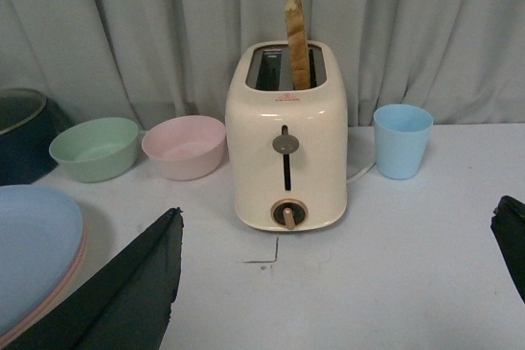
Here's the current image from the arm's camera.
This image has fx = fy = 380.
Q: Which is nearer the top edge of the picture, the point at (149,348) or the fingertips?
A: The fingertips.
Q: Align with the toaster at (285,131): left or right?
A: Left.
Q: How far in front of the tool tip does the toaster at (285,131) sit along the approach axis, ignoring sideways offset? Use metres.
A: 0.234 meters.
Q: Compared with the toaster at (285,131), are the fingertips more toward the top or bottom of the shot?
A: Bottom.
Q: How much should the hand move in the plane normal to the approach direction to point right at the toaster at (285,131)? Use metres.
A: Left 0.014 meters; down 0.117 meters.
